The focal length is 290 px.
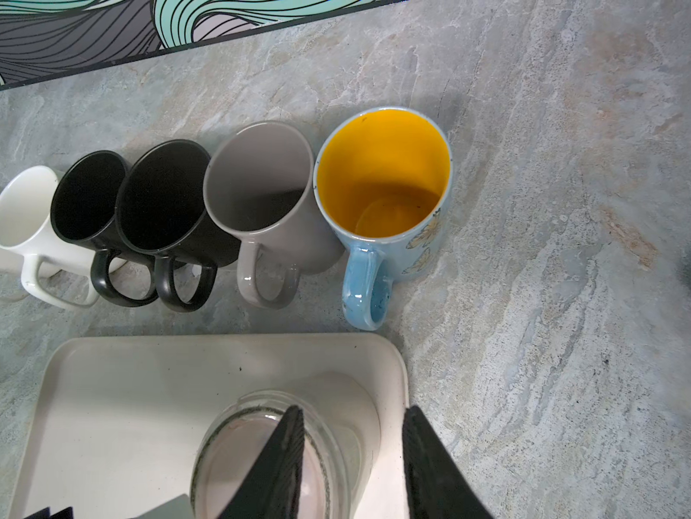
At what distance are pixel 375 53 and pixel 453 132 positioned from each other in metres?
0.14

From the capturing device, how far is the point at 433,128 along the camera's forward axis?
0.568ft

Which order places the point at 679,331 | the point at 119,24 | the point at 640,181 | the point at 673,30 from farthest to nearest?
the point at 119,24 → the point at 673,30 → the point at 640,181 → the point at 679,331

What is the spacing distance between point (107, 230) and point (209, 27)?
358mm

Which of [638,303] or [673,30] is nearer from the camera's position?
[638,303]

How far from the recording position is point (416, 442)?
0.08 meters

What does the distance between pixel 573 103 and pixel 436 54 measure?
14.7cm

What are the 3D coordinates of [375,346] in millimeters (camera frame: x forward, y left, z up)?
(253, -26, -70)

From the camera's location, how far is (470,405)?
231 mm

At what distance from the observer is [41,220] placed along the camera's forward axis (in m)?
0.32

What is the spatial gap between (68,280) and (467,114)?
1.620 feet

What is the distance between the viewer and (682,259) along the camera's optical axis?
8.73 inches

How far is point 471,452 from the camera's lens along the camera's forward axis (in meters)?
0.22

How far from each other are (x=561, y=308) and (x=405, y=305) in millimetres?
124

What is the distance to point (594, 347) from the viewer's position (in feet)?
0.73

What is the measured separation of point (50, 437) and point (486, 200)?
19.21 inches

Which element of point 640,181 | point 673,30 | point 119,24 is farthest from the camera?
point 119,24

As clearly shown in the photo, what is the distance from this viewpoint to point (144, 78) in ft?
1.40

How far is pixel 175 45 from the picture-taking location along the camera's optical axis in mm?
459

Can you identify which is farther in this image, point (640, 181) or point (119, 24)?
point (119, 24)

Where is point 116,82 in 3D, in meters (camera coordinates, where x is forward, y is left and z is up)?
(0.441, 0.344, 0.249)

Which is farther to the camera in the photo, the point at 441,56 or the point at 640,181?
the point at 441,56

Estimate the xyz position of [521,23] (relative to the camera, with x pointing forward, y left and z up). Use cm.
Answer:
(30.8, -19.0, 24.0)
